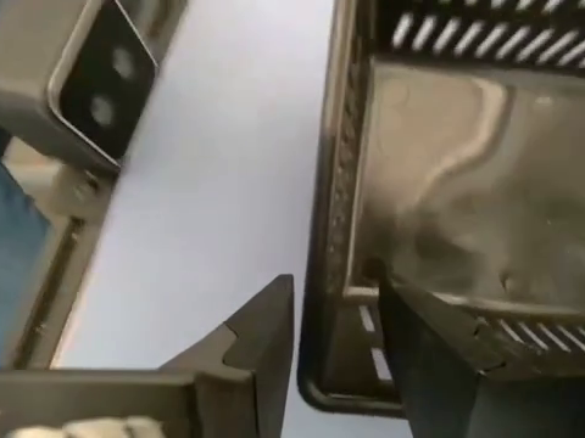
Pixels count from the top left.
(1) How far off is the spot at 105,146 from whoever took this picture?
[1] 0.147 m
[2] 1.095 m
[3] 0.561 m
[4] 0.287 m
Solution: 1
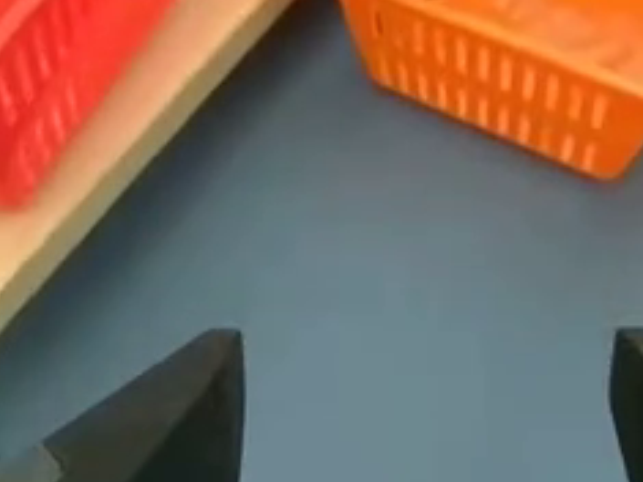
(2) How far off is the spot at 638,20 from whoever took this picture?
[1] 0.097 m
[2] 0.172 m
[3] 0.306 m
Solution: 3
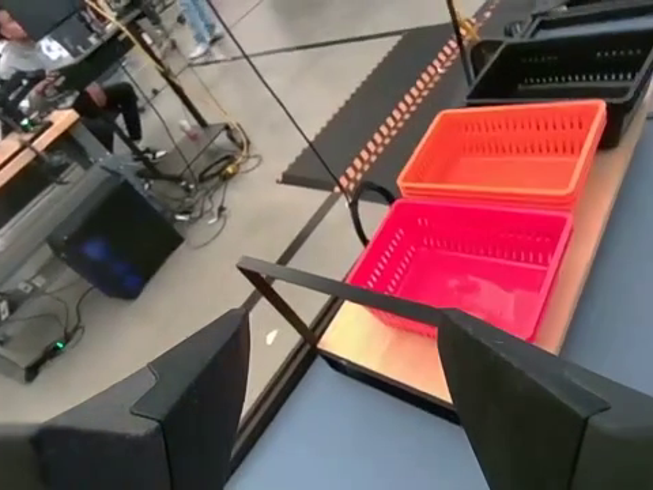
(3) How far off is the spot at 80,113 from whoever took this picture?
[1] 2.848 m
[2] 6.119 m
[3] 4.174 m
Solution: 1
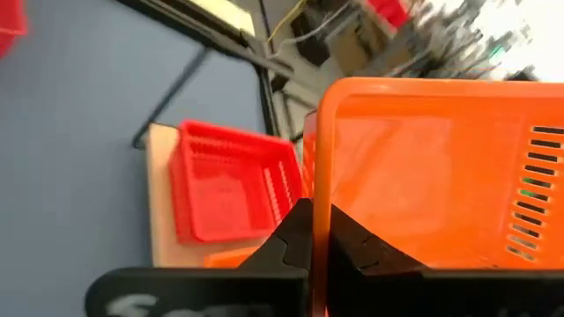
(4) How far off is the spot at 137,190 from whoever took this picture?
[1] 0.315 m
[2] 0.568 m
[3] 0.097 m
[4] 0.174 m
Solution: 1
